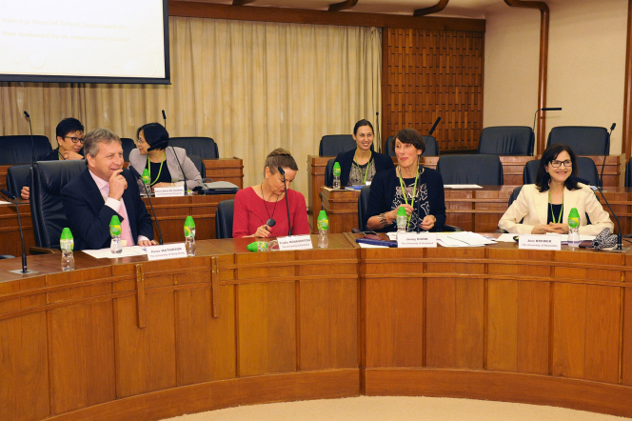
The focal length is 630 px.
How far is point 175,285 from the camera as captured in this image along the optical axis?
106 inches

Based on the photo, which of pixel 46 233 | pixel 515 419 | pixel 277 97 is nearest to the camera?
pixel 515 419

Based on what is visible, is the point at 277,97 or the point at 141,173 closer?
the point at 141,173

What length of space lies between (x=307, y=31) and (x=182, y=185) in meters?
4.43

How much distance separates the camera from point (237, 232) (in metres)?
3.39

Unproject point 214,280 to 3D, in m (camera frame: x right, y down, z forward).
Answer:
(-0.44, 0.30, 2.74)

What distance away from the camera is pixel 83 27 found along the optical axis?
19.4ft

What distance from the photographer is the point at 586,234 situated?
341 cm

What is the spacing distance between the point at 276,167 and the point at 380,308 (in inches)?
36.1

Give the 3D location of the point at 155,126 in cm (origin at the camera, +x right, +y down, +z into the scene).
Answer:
(-122, -64, 484)

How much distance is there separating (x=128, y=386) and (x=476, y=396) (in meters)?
1.54

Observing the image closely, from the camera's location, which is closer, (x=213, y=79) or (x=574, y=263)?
(x=574, y=263)

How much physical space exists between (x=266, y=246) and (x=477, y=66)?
287 inches

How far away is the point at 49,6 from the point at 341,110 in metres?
4.23

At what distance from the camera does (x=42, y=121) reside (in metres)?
7.42

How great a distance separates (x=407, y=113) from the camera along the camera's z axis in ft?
29.5

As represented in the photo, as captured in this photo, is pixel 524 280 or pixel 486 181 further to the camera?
pixel 486 181

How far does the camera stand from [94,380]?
2518 mm

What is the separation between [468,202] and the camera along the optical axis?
4.67m

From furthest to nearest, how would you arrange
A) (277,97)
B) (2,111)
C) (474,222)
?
(277,97) → (2,111) → (474,222)

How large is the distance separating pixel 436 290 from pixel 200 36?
19.9ft

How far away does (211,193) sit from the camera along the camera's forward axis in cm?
451

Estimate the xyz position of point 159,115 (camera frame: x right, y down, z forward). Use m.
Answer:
(-1.98, -1.20, 8.01)
